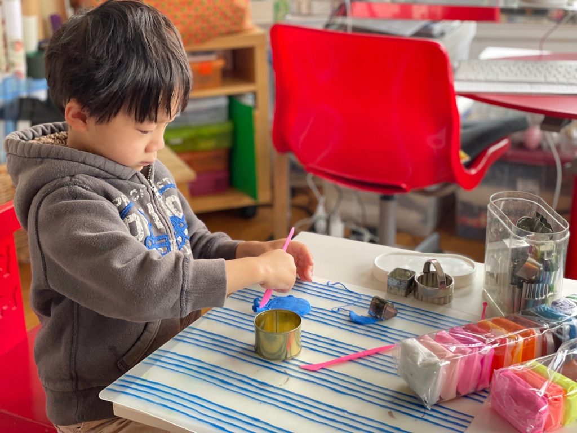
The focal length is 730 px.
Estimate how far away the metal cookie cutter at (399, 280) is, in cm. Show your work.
Edges: (400, 267), (400, 296)
Real span across the view: about 4.0 cm
Span in the image = 296 - 267 = 29 px
Distance from the camera = focal length * real span / span in the image = 730 * 4.0 / 29 = 100.7 cm
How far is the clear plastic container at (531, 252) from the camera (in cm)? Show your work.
Edges: (515, 190), (515, 313)
Real span across the view: about 15.8 cm
Span in the image = 313 - 190 = 123 px
Distance from the camera = focal length * real span / span in the image = 730 * 15.8 / 123 = 93.8 cm
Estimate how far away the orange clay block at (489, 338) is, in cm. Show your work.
Edges: (478, 321), (506, 366)
Real span across the view: about 5.9 cm
Span in the image = sqrt((506 - 478)^2 + (366 - 321)^2) = 53 px
Distance from the camera = focal length * real span / span in the image = 730 * 5.9 / 53 = 81.3 cm
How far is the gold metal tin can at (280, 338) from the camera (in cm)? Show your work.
Edges: (277, 309), (277, 361)
Real span across the view: about 6.2 cm
Span in the image = 361 - 309 = 52 px
Distance from the camera = focal length * real span / span in the image = 730 * 6.2 / 52 = 87.0 cm
